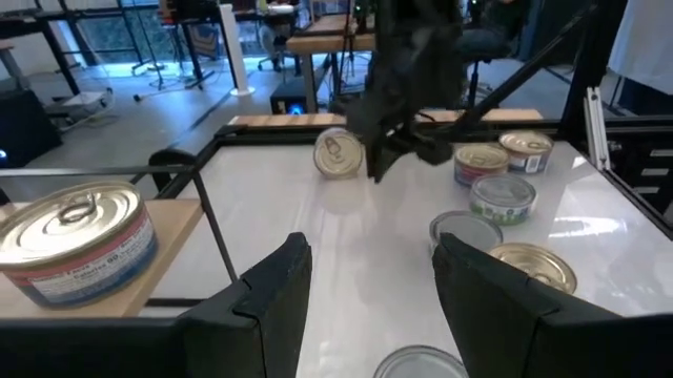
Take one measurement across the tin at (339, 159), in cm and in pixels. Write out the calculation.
Physical size ≈ 8.8 cm
Endpoints: (339, 128), (339, 179)
Size in pixels = 179 - 128 = 51 px
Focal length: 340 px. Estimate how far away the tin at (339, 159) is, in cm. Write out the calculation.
Depth = focal length · physical size / size in pixels = 340 · 8.8 / 51 = 58.7 cm
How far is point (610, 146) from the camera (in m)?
0.660
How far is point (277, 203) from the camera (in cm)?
56.4
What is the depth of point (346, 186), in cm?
58.9
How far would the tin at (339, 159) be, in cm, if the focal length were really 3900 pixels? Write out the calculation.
Depth = focal length · physical size / size in pixels = 3900 · 8.8 / 51 = 672.9 cm
